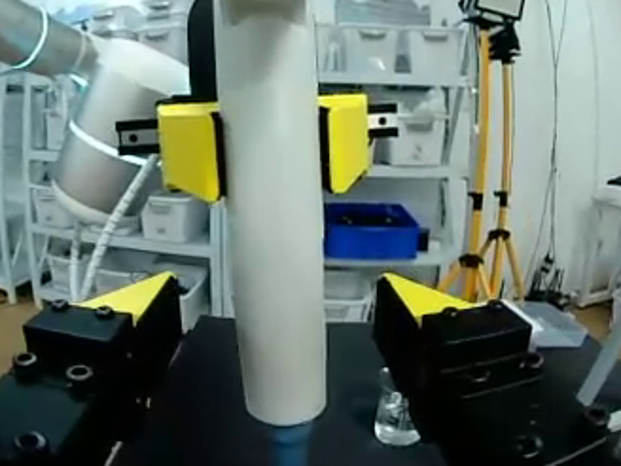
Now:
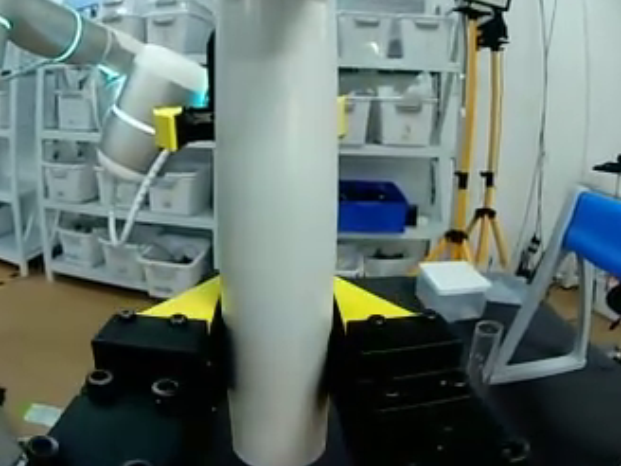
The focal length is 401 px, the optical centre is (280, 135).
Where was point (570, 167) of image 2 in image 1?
[582, 183]
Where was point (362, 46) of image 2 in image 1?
[367, 61]
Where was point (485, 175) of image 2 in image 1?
[499, 194]
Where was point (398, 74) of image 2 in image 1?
[406, 90]
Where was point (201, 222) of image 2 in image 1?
[197, 250]
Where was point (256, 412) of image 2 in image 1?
moved
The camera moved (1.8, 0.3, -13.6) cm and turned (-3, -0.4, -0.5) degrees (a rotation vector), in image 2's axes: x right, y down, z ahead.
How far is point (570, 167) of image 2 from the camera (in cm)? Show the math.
In image 1: (582, 183)
Lens distortion: too large to triangulate
Depth ≈ 230.3 cm
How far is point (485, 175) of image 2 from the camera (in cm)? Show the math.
In image 1: (499, 194)
Lens distortion: too large to triangulate
Depth ≈ 192.3 cm
